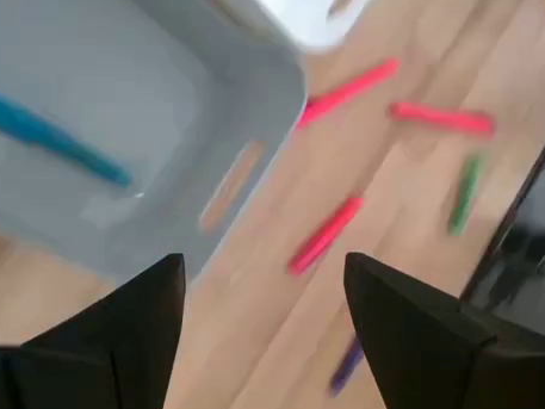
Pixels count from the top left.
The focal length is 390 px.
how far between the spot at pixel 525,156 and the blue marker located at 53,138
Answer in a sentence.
They're about 478 mm apart.
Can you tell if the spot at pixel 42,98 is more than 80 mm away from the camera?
yep
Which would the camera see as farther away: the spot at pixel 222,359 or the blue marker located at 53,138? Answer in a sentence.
That would be the spot at pixel 222,359.
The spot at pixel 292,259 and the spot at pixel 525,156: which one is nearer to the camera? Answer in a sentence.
The nearer one is the spot at pixel 292,259.
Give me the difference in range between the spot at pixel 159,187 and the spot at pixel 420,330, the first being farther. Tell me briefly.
170 mm, approximately.
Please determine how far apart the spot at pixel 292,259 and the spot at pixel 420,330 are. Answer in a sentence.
I'd say 241 mm.
